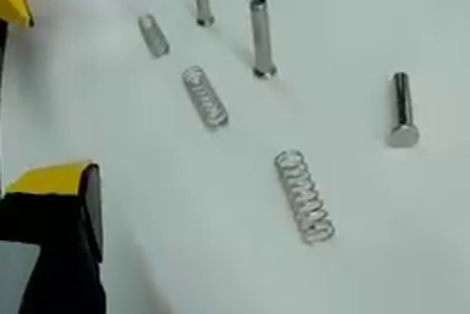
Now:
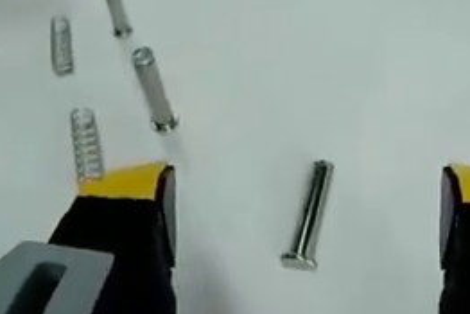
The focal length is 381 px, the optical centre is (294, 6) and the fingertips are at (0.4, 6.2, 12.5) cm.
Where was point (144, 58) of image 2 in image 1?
[259, 3]
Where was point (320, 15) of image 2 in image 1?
out of view
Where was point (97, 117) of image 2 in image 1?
[206, 74]
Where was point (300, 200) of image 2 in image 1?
[390, 98]
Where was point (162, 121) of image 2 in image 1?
[264, 69]
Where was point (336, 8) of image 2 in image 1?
out of view
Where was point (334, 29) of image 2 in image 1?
[377, 3]
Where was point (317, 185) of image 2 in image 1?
[401, 85]
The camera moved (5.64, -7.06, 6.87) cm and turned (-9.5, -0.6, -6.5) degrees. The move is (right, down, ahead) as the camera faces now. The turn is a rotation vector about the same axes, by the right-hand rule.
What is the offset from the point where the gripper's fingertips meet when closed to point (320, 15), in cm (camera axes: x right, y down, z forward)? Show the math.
In image 1: out of view, so can't triangulate
Depth by eye ≈ 30.4 cm
Right of the camera = (x − centre x) × depth ÷ focal length = (320 − 294) × 30.4 ÷ 381 = 2.1 cm
Down from the camera = (y − centre y) × depth ÷ focal length = (15 − 6) × 30.4 ÷ 381 = 0.7 cm
Offset = (right, down, depth) − fingertips = (2.1, 0.7, 30.4) − (0.4, 6.2, 12.5) = (1.7, -5.5, 17.9) cm
Between the fingers? no
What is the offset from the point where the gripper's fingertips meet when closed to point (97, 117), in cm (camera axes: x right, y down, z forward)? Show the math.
In image 1: (206, 74)
Lens distortion: too large to triangulate
Depth by eye ≈ 20.9 cm
Right of the camera ≈ -12.4 cm
Down from the camera ≈ 6.9 cm
Offset = (right, down, depth) − fingertips = (-12.4, 6.9, 20.9) − (0.4, 6.2, 12.5) = (-12.8, 0.7, 8.4) cm
Between the fingers? no
